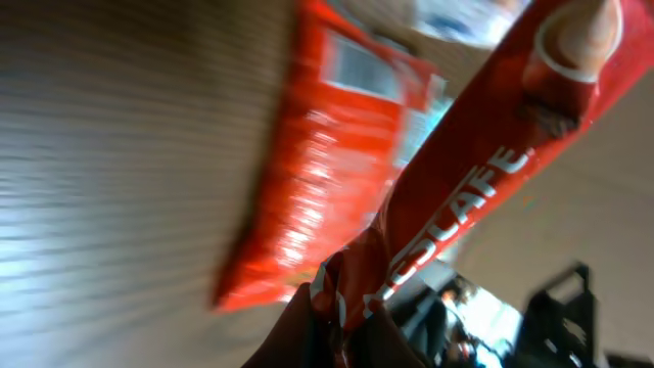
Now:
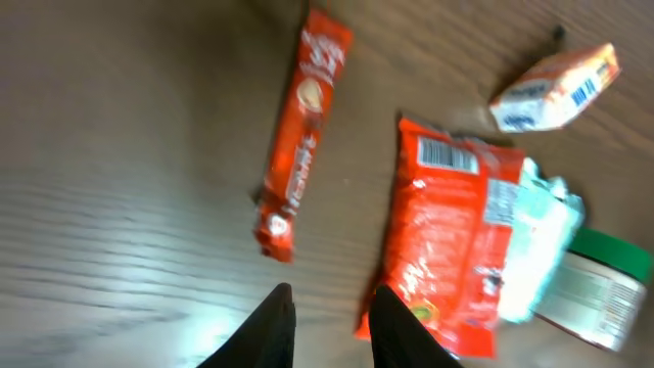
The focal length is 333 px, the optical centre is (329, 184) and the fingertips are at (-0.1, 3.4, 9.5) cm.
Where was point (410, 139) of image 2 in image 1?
[317, 35]
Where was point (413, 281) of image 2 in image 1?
[295, 251]
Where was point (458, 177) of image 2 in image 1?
[375, 106]
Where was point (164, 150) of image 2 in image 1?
out of view
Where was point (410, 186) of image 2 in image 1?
[308, 118]
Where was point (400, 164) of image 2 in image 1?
[295, 77]
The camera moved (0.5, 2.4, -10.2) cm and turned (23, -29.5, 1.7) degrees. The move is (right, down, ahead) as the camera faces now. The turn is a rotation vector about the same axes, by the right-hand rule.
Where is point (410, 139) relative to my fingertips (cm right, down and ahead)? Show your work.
Same point in image 1: (317, 35)
Lens distortion: small
Without the rotation = (317, 35) rotated by (-23, 29.5, -1.7) degrees = (494, 170)
Parallax in x = 494 − 410 = 84 px
Pixels from centre = 494 − 329 = 165 px
Depth = (focal length × move right − pixels from centre × move ahead) / parallax = (333 × 0.5 − 165 × (-10.2)) / 84 = (166.5 − (-1683)) / 84 = 1849.5 / 84 = 22.0 cm
Right of the camera = (x − centre x) × depth / focal length = (410 − 329) × 22.0 / 333 = 5.4 cm
Down from the camera = (y − centre y) × depth / focal length = (139 − 184) × 22.0 / 333 = -3.0 cm
Offset = (right, down, depth) − fingertips = (5.4, -3.0, 22.0) − (-0.1, 3.4, 9.5) = (5.5, -6.4, 12.5) cm
Between the fingers? no
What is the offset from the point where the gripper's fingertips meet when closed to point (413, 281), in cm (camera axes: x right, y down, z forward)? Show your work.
Same point in image 1: (295, 251)
Lens distortion: small
Without the rotation = (295, 251) rotated by (-23, 29.5, -1.7) degrees = (495, 429)
Parallax in y = 429 − 281 = 148 px
Pixels from centre = 429 − 184 = 245 px
Depth = (focal length × move down − pixels from centre × move ahead) / parallax = (333 × 2.4 − 245 × (-10.2)) / 148 = (799.2 − (-2499)) / 148 = 3298.2 / 148 = 22.3 cm
Right of the camera = (x − centre x) × depth / focal length = (413 − 329) × 22.3 / 333 = 5.6 cm
Down from the camera = (y − centre y) × depth / focal length = (281 − 184) × 22.3 / 333 = 6.5 cm
Offset = (right, down, depth) − fingertips = (5.6, 6.5, 22.3) − (-0.1, 3.4, 9.5) = (5.7, 3.1, 12.8) cm
Between the fingers? no
